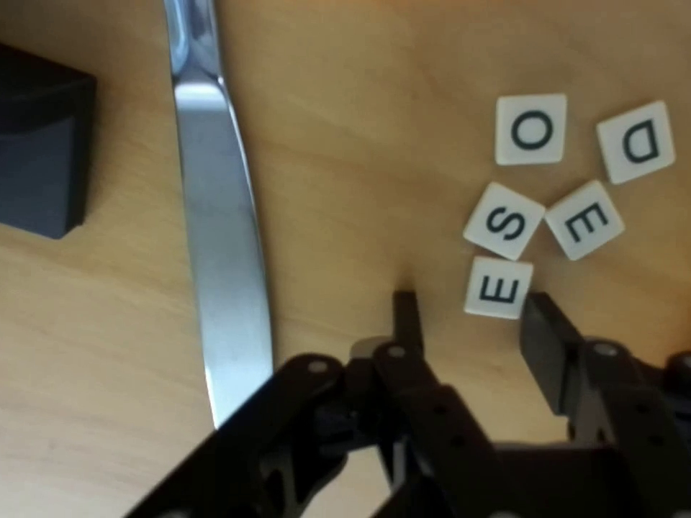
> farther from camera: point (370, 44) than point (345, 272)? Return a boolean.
false
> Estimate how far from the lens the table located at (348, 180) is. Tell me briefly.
The depth is 15.2 centimeters.
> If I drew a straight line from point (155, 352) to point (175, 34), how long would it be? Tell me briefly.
Somewhere around 9.5 centimeters.
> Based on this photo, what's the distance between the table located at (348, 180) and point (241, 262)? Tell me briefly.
~4.0 centimeters
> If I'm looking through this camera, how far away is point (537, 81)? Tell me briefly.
Maybe 14.1 centimeters.
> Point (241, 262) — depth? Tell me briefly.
The camera is 15.8 centimeters from point (241, 262).
